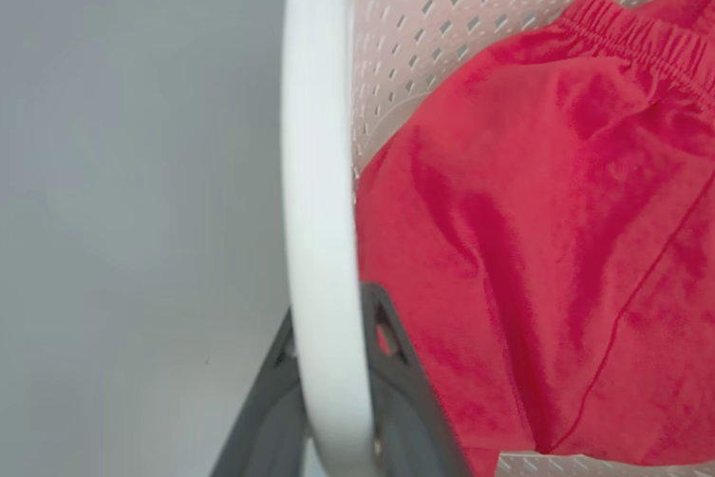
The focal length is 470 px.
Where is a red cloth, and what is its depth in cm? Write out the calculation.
Position in the image: (645, 228)
Edge pixels: (618, 4), (673, 463)
Size in the image = sqrt((673 - 618)^2 + (463 - 4)^2) = 462 px
Physical size: about 16.5 cm
Depth = focal length * physical size / size in the image = 470 * 16.5 / 462 = 16.8 cm
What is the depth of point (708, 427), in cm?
15.4
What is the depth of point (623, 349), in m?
0.159
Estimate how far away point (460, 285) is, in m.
0.164
